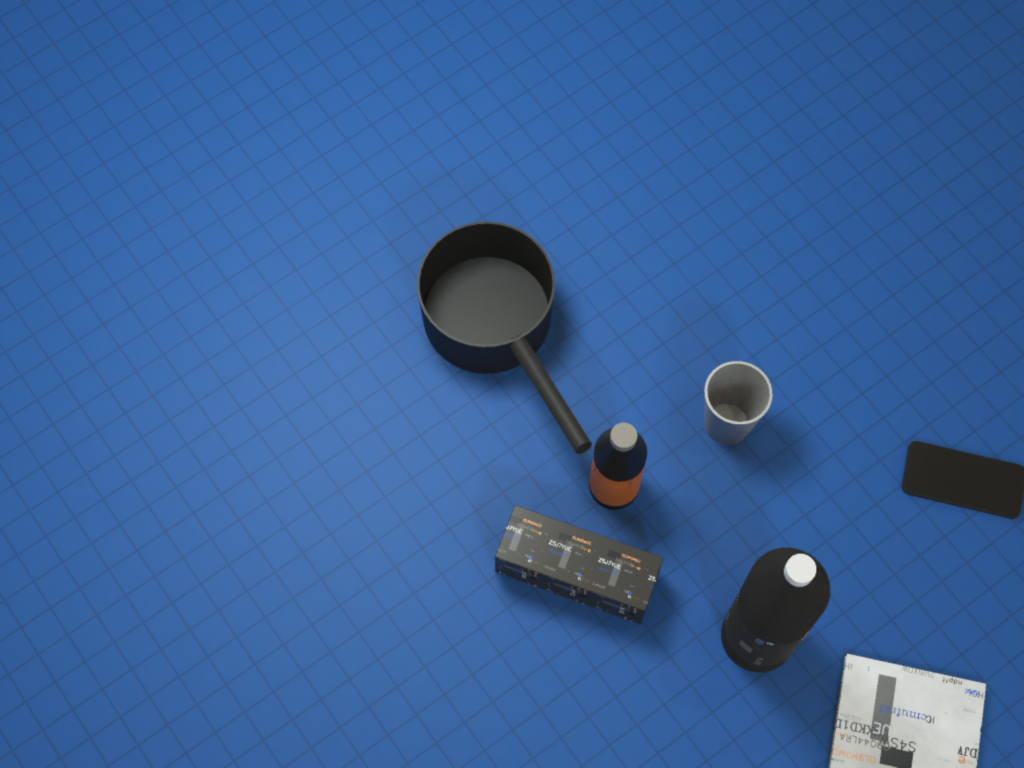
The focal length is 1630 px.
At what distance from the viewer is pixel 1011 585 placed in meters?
1.964

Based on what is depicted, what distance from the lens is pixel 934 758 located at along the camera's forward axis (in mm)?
1877

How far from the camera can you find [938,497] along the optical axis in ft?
6.546

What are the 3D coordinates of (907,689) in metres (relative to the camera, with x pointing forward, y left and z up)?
(1.906, -0.463, -0.358)

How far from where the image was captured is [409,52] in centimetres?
223.5

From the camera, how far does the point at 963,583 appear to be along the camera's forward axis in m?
1.964

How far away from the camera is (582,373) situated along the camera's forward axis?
6.768 feet

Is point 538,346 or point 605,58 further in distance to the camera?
point 605,58

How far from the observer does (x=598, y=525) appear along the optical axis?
1.990 meters

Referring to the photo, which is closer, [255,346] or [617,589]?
[617,589]

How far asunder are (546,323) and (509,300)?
0.290 ft

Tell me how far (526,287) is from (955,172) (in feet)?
1.958

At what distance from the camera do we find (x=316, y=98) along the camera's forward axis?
2.209 metres

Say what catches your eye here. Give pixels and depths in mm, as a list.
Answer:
- box (577, 564): 1899 mm
- pot (493, 307): 2092 mm

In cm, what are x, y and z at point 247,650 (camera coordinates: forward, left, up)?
(193.3, 31.4, -31.6)

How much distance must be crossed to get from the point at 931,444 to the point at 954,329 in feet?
0.542

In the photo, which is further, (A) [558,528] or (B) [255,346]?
(B) [255,346]

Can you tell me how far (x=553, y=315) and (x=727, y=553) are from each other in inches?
14.88
